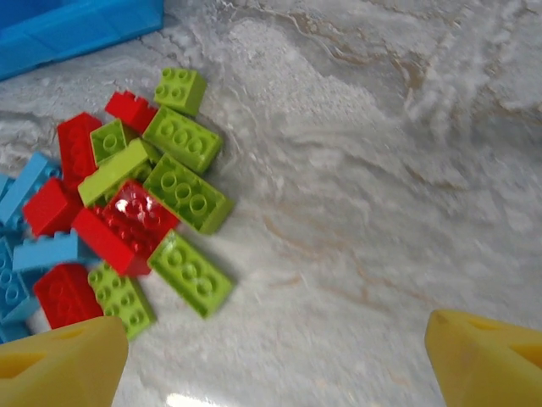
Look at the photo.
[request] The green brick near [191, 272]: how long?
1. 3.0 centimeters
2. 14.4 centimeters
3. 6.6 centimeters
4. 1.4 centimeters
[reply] 3
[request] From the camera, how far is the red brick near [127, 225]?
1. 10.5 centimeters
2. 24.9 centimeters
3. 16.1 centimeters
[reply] 2
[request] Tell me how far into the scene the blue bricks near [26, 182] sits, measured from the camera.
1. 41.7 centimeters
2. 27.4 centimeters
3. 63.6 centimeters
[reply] 2
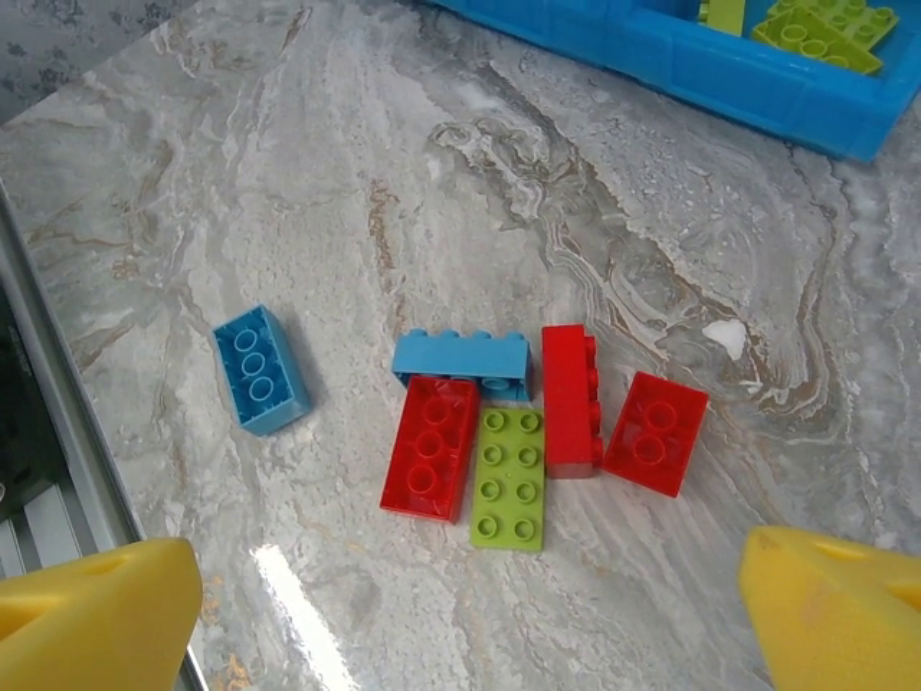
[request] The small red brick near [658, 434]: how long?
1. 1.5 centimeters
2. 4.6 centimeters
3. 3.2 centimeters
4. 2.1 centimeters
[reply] 2
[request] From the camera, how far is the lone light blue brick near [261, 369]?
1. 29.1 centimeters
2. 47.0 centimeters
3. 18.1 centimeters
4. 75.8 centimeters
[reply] 1
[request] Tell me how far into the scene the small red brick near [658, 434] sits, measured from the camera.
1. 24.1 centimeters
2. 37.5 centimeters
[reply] 1
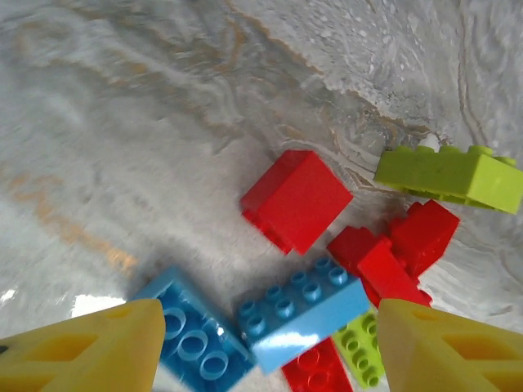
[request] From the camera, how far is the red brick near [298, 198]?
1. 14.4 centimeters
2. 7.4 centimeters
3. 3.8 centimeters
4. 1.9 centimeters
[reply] 1
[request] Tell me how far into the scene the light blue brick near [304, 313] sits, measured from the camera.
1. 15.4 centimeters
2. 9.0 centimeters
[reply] 1
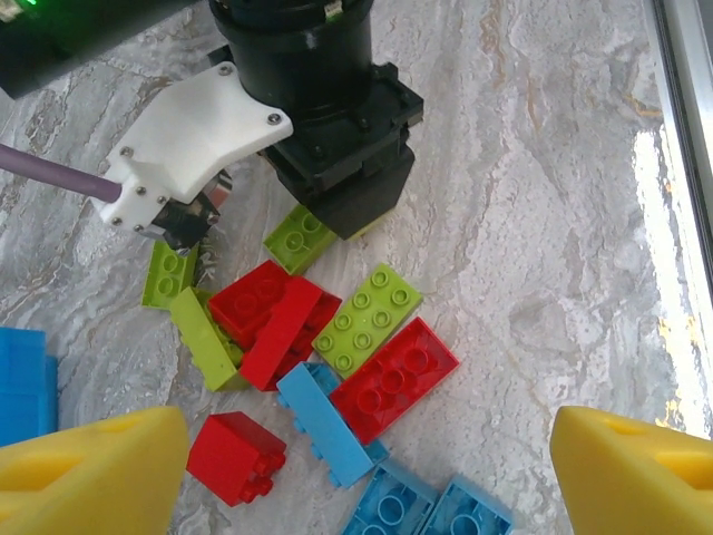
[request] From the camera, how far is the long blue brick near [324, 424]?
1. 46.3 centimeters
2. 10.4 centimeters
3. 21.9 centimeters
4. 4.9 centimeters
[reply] 3
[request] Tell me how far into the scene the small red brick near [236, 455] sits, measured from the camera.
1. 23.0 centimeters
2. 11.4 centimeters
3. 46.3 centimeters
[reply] 1
